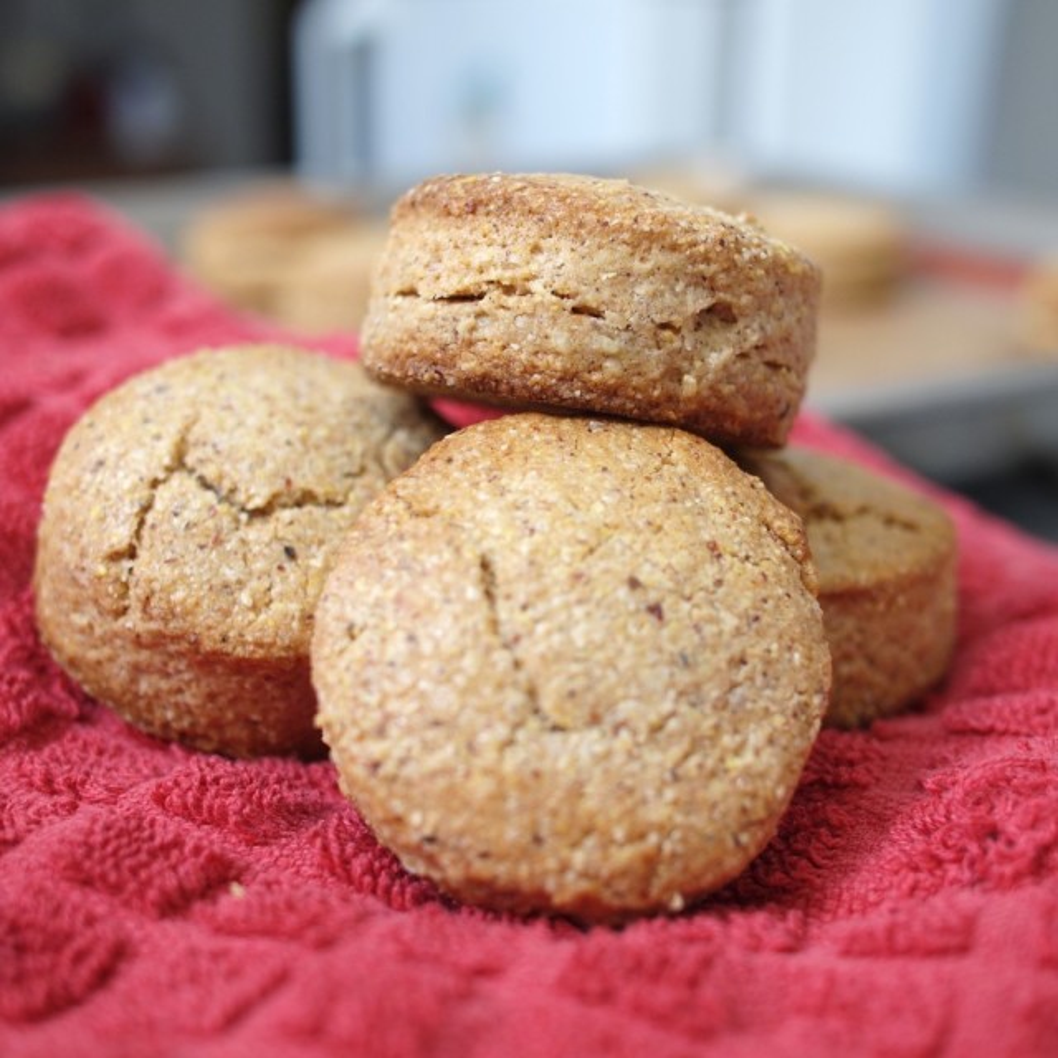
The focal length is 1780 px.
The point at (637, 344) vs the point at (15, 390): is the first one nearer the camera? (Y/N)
Y.
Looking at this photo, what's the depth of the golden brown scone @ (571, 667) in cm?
21.8 cm.
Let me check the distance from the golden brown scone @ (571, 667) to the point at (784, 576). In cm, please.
3.6 cm.
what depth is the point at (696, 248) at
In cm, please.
23.7 cm.
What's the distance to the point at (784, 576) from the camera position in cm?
23.6 cm.
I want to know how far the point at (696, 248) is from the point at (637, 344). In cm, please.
1.5 cm.
